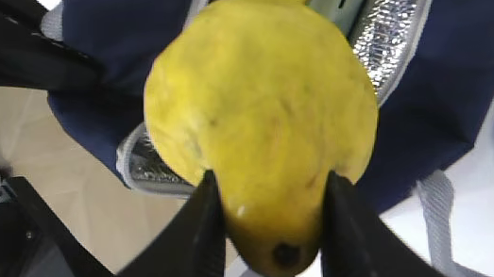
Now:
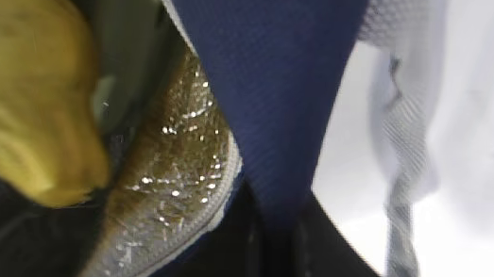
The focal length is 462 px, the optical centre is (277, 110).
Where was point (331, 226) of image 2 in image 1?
on the gripper
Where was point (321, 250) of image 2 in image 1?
on the gripper
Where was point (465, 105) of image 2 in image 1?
out of view
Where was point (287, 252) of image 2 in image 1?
on the gripper
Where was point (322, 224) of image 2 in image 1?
on the gripper
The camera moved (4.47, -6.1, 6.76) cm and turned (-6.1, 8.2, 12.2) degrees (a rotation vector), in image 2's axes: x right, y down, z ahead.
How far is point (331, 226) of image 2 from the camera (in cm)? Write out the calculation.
In image 1: it moves with the camera, so can't triangulate
Depth ≈ 9.1 cm
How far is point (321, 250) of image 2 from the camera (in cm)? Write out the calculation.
In image 1: it moves with the camera, so can't triangulate
Depth ≈ 8.3 cm
